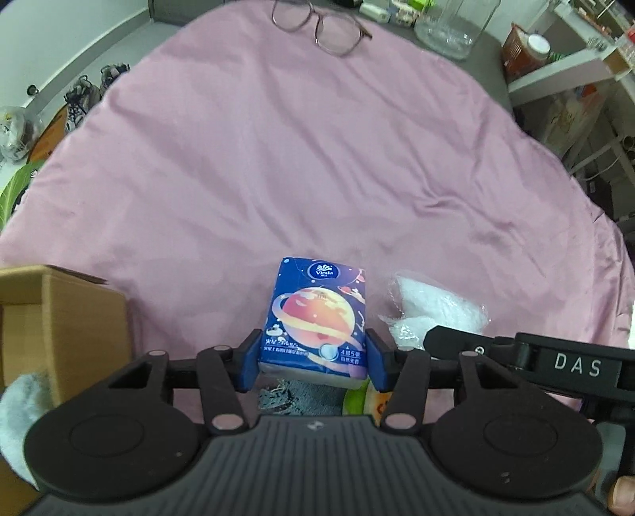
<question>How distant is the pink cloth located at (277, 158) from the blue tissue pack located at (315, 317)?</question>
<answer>14.6 cm.</answer>
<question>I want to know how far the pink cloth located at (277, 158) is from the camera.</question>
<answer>22.7 cm.</answer>
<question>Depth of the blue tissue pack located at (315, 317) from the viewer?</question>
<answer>13.7 cm.</answer>
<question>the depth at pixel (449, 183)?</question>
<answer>25.5 cm.</answer>
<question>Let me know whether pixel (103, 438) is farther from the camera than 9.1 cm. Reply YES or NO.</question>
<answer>NO.</answer>
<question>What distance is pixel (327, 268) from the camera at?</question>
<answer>15.9 cm.</answer>
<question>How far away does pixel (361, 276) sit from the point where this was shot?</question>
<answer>16.1 cm.</answer>
